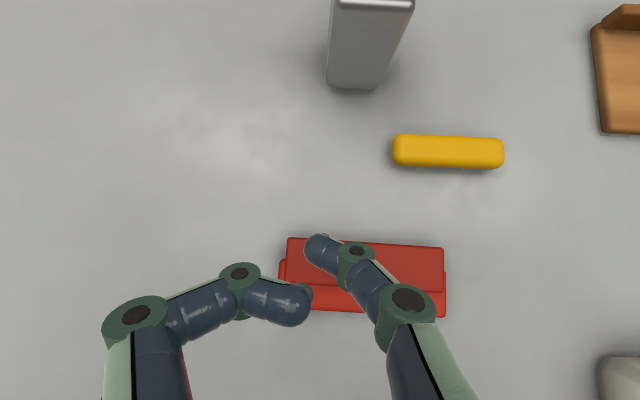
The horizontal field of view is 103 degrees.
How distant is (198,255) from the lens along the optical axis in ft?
0.508

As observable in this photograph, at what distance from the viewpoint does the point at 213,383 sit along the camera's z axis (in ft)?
0.479

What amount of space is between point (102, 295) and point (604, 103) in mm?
342

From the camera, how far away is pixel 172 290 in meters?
0.152

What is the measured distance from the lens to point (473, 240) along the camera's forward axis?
16.2 centimetres

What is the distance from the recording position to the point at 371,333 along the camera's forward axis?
0.153m

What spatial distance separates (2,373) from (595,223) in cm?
36.6

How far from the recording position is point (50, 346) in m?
0.145

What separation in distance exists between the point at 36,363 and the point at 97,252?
67 millimetres

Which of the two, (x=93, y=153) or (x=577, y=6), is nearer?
(x=93, y=153)

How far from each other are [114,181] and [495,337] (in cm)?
25.2

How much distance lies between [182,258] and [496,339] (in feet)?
0.642

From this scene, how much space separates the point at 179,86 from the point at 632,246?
0.312 meters

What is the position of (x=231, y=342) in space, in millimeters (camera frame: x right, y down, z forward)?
(-52, 83, 149)

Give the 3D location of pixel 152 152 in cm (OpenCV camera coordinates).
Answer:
(-10.6, -3.0, 16.2)

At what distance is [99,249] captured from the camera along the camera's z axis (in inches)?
6.03

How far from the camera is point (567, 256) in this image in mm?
163

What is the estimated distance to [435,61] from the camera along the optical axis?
0.583ft

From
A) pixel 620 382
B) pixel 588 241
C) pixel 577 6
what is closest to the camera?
pixel 620 382

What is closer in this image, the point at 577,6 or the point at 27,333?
the point at 27,333

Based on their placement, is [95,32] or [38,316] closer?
[38,316]

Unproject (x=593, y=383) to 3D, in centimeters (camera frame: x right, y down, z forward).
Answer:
(16.4, 11.0, 15.4)

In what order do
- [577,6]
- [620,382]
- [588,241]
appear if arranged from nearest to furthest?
[620,382] < [588,241] < [577,6]
